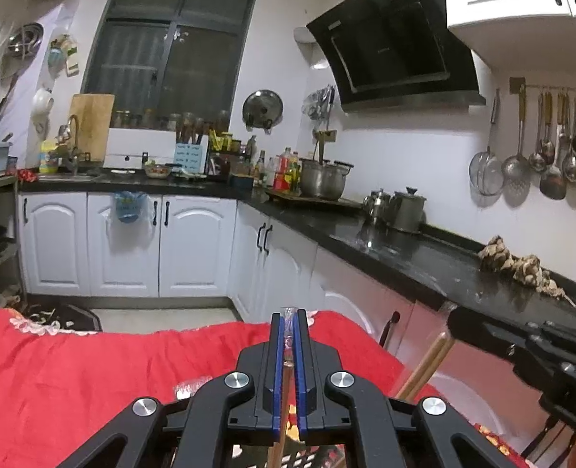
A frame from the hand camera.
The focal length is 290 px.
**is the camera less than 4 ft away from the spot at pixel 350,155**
No

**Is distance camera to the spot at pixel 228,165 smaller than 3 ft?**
No

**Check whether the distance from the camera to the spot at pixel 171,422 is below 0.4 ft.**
Yes

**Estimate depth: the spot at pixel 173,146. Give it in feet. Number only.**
6.1

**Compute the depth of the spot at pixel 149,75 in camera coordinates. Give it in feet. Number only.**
5.8

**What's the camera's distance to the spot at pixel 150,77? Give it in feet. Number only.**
5.9

